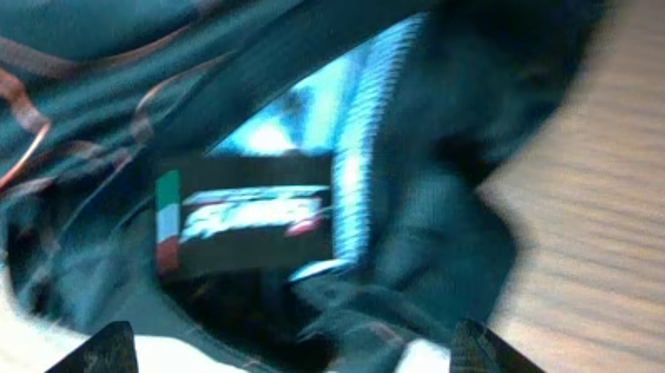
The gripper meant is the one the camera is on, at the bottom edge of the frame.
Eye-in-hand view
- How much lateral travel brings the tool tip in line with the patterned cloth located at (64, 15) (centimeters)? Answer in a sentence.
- The arm's lateral step to align the jaws with the patterned cloth is 7.6 cm left.
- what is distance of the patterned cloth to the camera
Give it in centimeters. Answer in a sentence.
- The patterned cloth sits 18.0 cm from the camera.
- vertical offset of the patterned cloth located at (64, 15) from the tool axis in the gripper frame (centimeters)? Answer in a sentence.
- The up/down move of the end effector in its own frame that lines it up with the patterned cloth located at (64, 15) is 4.2 cm up.
